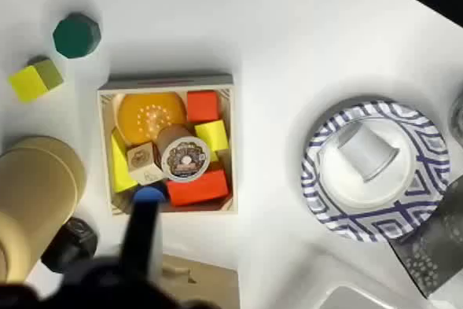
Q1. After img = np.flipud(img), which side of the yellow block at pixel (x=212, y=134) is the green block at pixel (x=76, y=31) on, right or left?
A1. left

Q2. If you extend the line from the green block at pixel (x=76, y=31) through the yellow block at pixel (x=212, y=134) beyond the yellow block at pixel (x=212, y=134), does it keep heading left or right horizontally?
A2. right

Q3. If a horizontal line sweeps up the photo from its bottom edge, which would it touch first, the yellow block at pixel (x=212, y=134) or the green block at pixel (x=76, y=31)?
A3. the yellow block

